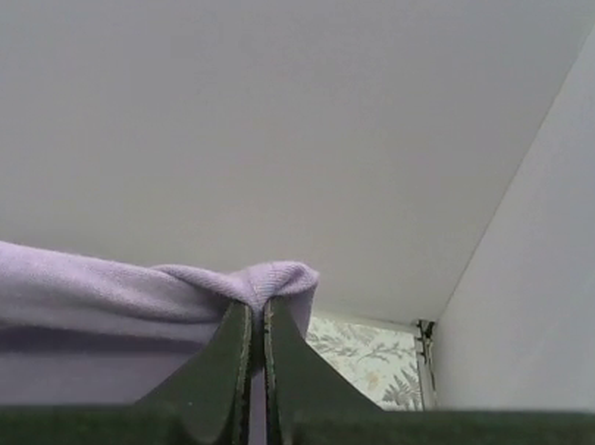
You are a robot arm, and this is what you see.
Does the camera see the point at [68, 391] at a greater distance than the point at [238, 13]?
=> Nope
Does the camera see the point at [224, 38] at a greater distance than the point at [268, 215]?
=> Nope
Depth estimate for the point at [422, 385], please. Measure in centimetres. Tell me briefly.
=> 84.1 centimeters, roughly.
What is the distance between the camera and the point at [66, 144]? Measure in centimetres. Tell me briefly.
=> It's about 78.6 centimeters away.
